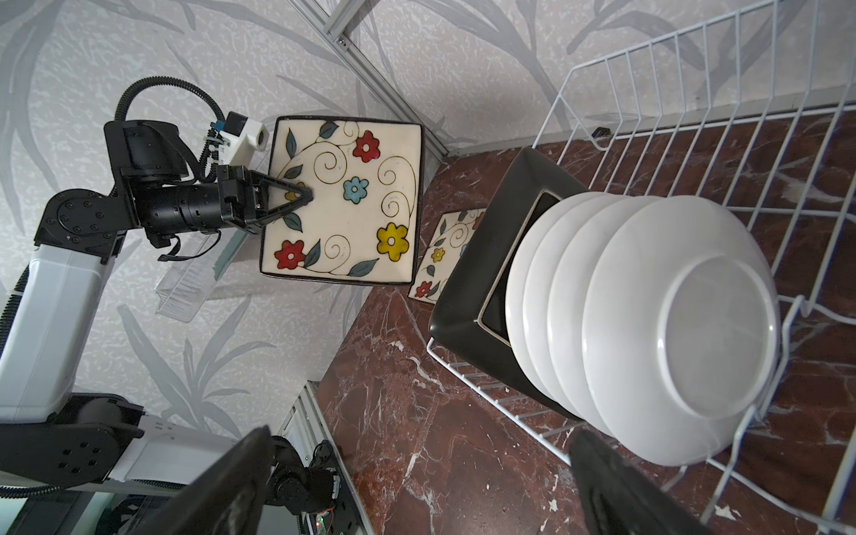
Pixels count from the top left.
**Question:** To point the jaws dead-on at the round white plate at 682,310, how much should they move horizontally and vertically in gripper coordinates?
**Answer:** 18.8 cm to the right and 3.1 cm down

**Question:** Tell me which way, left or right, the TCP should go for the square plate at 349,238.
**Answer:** left

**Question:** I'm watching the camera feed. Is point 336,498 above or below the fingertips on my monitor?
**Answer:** below

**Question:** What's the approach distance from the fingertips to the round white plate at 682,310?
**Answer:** 11.2 cm

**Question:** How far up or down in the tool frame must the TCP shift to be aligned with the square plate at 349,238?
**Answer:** 6.4 cm down

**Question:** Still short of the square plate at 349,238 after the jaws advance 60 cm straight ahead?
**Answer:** no

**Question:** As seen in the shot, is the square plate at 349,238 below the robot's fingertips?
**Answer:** no

